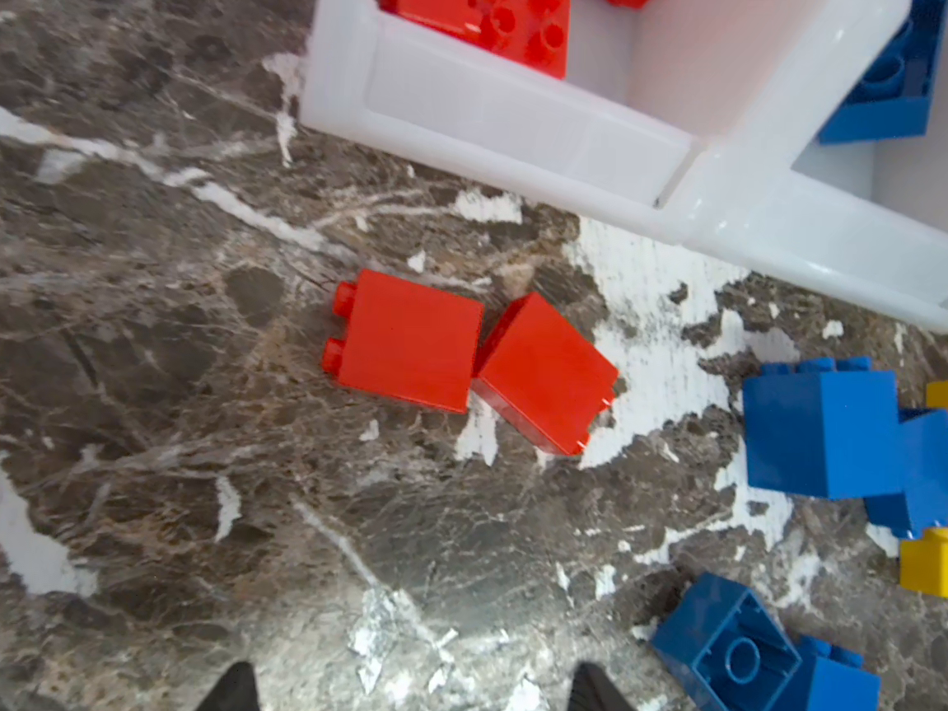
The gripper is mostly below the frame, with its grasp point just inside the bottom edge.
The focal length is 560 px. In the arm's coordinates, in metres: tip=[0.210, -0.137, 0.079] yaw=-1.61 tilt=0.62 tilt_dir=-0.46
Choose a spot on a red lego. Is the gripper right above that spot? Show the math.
Red lego: at (406, 349)
Going straight down, the gripper lands at: (336, 585)
Gap right in the image ≈ 0.017 m
Gap up in the image ≈ 0.064 m
Image right, in the arm's axes = (cos(yaw), sin(yaw)) = (cos(-1.61), sin(-1.61)) = (-0.039, -0.999)
Image up, in the arm's axes = (-sin(yaw), cos(yaw)) = (0.999, -0.039)
Move = gap right × image right + gap up × image up = 0.017 × (-0.039, -0.999) + 0.064 × (0.999, -0.039) = (0.063, -0.019) m
New position = tip + move = (0.210, -0.137) + (0.063, -0.019) = (0.273, -0.156) m
Length of the move = √(0.063² + (-0.019)²) = 0.066 m
Lined up (within 0.02 m)? 0.066 ≥ 0.02, so no
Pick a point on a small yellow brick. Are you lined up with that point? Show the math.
Small yellow brick: at (944, 562)
Going straight down, the gripper lands at: (336, 585)
Gap right in the image ≈ 0.232 m
Gap up in the image ≈ -0.005 m, after correcting for the viewing angle (in raw pixels, the point is above the landing spot)
Image right, in the arm's axes = (cos(yaw), sin(yaw)) = (cos(-1.61), sin(-1.61)) = (-0.039, -0.999)
Image up, in the arm's axes = (-sin(yaw), cos(yaw)) = (0.999, -0.039)
Move = gap right × image right + gap up × image up = 0.232 × (-0.039, -0.999) + (-0.005) × (0.999, -0.039) = (-0.014, -0.232) m
New position = tip + move = (0.210, -0.137) + (-0.014, -0.232) = (0.196, -0.369) m
Length of the move = √((-0.014)² + (-0.232)²) = 0.232 m
Lined up (within 0.02 m)? 0.232 ≥ 0.02, so no
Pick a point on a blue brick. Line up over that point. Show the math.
Blue brick: at (724, 648)
Going straight down, the gripper lands at: (336, 585)
Gap right in the image ≈ 0.121 m
Gap up in the image ≈ -0.022 m
Image right, in the arm's axes = (cos(yaw), sin(yaw)) = (cos(-1.61), sin(-1.61)) = (-0.039, -0.999)
Image up, in the arm's axes = (-sin(yaw), cos(yaw)) = (0.999, -0.039)
Move = gap right × image right + gap up × image up = 0.121 × (-0.039, -0.999) + (-0.022) × (0.999, -0.039) = (-0.027, -0.120) m
New position = tip + move = (0.210, -0.137) + (-0.027, -0.120) = (0.183, -0.257) m
Length of the move = √((-0.027)² + (-0.120)²) = 0.123 m
Already lined up (within 0.02 m)? 0.123 ≥ 0.02, so no
